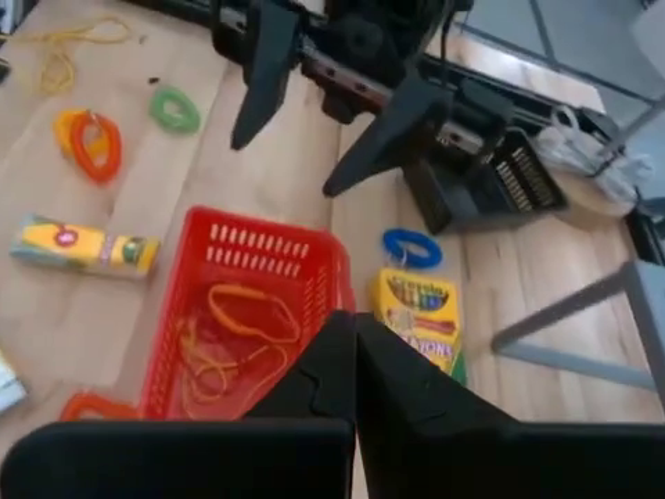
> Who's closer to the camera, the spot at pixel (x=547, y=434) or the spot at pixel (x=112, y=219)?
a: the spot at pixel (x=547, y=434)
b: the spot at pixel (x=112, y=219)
a
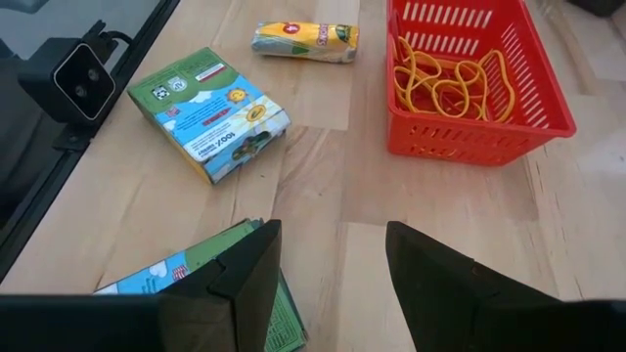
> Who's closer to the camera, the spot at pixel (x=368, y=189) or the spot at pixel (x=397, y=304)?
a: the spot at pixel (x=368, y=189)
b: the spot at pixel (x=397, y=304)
b
